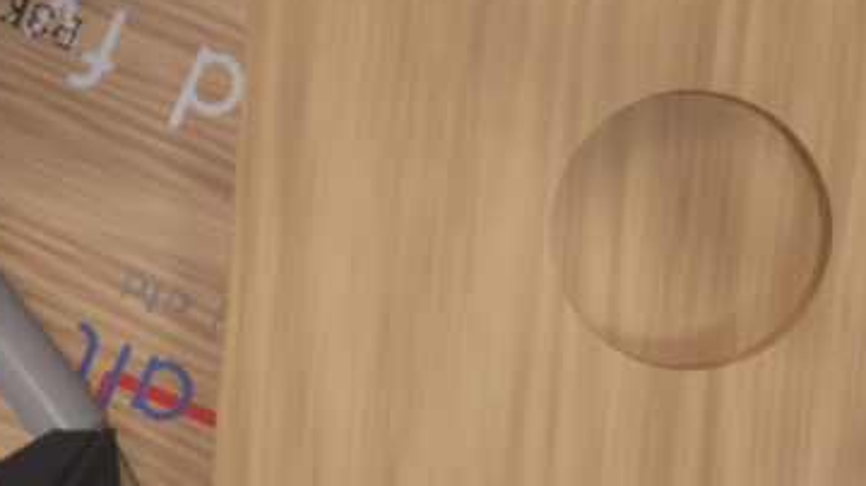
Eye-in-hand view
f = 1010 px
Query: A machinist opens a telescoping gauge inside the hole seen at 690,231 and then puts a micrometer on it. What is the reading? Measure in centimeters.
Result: ~4.1 cm
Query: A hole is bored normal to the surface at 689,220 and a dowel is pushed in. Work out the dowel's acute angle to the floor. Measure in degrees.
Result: ~90 deg
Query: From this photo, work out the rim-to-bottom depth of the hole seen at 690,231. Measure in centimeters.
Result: ~0.5 cm
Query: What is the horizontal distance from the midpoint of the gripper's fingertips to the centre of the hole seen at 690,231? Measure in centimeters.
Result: ~3.8 cm
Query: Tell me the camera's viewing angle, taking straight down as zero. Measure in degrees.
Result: ~3 deg
